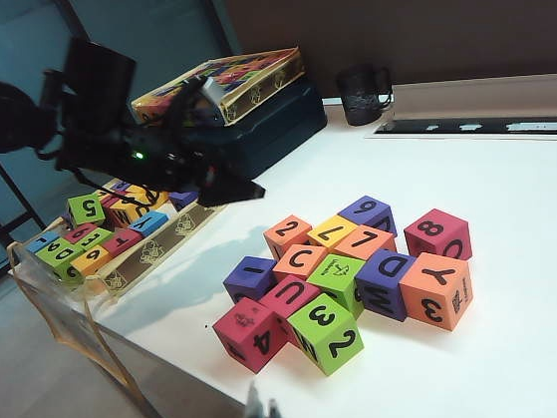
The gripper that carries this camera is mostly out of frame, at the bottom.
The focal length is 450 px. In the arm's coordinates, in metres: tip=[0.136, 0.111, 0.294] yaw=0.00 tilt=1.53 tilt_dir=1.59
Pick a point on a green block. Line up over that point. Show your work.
Green block: pixel (324, 326)
Spot straight below the gripper: below the picture
Gap right in the picture ≈ -0.052 m
Gap up in the picture ≈ 0.258 m
Picture right, in the arm's axes = (cos(yaw), sin(yaw)) = (cos(0.00), sin(0.00)) = (1.000, 0.000)
Picture up, in the arm's axes = (-sin(yaw), cos(yaw)) = (0.000, 1.000)
Move = gap right × picture right + gap up × picture up = -0.052 × (1.000, 0.000) + 0.258 × (0.000, 1.000) = (-0.052, 0.258) m
Target = tip + move = (0.136, 0.111) + (-0.052, 0.258) = (0.084, 0.369) m
Length of the move = √((-0.052)² + 0.258²) = 0.263 m
Lined up to begin with (within 0.02 m)? 0.263 ≥ 0.02, so no
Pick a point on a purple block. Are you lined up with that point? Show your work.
Purple block: pixel (379, 276)
Spot straight below the gripper: below the picture
Gap right in the picture ≈ 0.008 m
Gap up in the picture ≈ 0.312 m
Picture right, in the arm's axes = (cos(yaw), sin(yaw)) = (cos(0.00), sin(0.00)) = (1.000, 0.000)
Picture up, in the arm's axes = (-sin(yaw), cos(yaw)) = (0.000, 1.000)
Move = gap right × picture right + gap up × picture up = 0.008 × (1.000, 0.000) + 0.312 × (0.000, 1.000) = (0.008, 0.312) m
Target = tip + move = (0.136, 0.111) + (0.008, 0.312) = (0.144, 0.423) m
Length of the move = √(0.008² + 0.312²) = 0.312 m
Lined up (within 0.02 m)? 0.312 ≥ 0.02, so no
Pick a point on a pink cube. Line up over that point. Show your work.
Pink cube: pixel (248, 331)
Spot straight below the gripper: below the picture
Gap right in the picture ≈ -0.133 m
Gap up in the picture ≈ 0.272 m
Picture right, in the arm's axes = (cos(yaw), sin(yaw)) = (cos(0.00), sin(0.00)) = (1.000, 0.000)
Picture up, in the arm's axes = (-sin(yaw), cos(yaw)) = (0.000, 1.000)
Move = gap right × picture right + gap up × picture up = -0.133 × (1.000, 0.000) + 0.272 × (0.000, 1.000) = (-0.133, 0.272) m
Target = tip + move = (0.136, 0.111) + (-0.133, 0.272) = (0.003, 0.383) m
Length of the move = √((-0.133)² + 0.272²) = 0.303 m
Lined up to begin with (within 0.02 m)? 0.303 ≥ 0.02, so no
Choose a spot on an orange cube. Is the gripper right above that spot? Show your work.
Orange cube: pixel (436, 284)
Spot straight below the gripper: below the picture
Gap right in the picture ≈ 0.062 m
Gap up in the picture ≈ 0.282 m
Picture right, in the arm's axes = (cos(yaw), sin(yaw)) = (cos(0.00), sin(0.00)) = (1.000, 0.000)
Picture up, in the arm's axes = (-sin(yaw), cos(yaw)) = (0.000, 1.000)
Move = gap right × picture right + gap up × picture up = 0.062 × (1.000, 0.000) + 0.282 × (0.000, 1.000) = (0.062, 0.282) m
Target = tip + move = (0.136, 0.111) + (0.062, 0.282) = (0.198, 0.393) m
Length of the move = √(0.062² + 0.282²) = 0.289 m
Lined up (within 0.02 m)? 0.289 ≥ 0.02, so no
